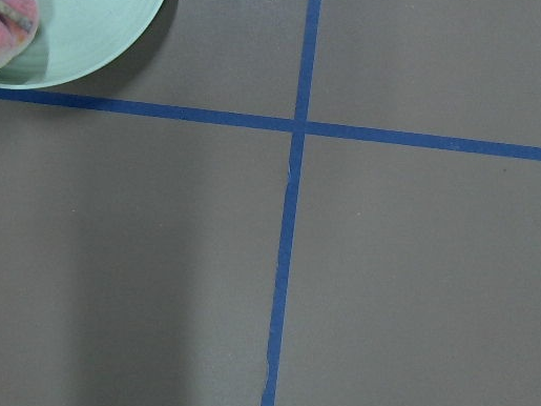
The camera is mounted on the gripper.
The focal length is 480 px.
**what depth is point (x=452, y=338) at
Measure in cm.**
approximately 40.3 cm

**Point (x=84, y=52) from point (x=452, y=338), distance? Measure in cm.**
approximately 36.9 cm

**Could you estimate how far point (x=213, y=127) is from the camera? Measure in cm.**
approximately 38.3 cm

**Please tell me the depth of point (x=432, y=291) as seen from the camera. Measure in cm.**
approximately 40.0 cm

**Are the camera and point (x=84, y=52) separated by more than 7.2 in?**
yes

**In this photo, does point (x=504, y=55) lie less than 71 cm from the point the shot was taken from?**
yes

